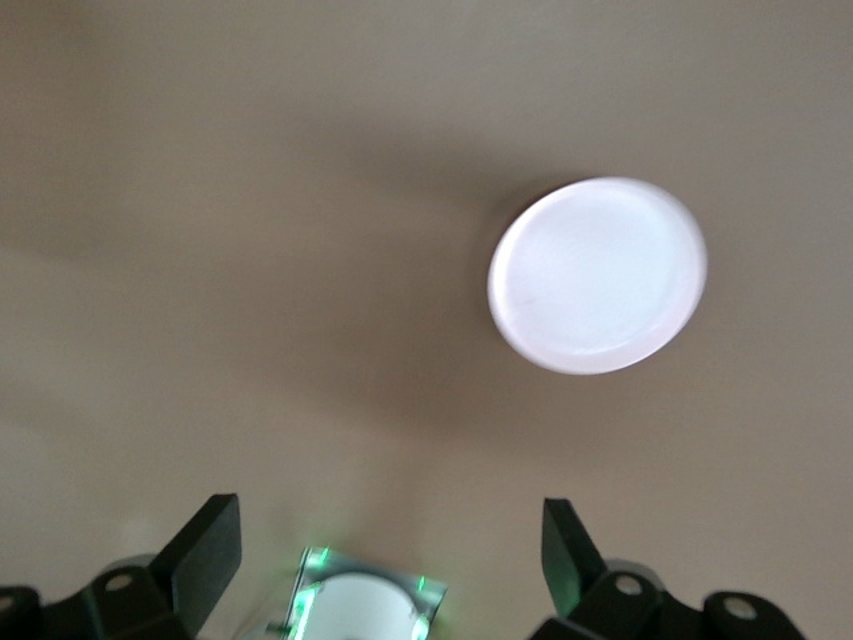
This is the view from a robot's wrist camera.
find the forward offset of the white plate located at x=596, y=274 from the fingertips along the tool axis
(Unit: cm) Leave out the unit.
32.2
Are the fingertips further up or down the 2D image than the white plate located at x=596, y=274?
down
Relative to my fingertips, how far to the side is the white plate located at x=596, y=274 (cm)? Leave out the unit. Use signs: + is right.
+16.8
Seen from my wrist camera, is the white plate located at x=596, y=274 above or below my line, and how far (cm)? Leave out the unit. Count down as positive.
-6.8
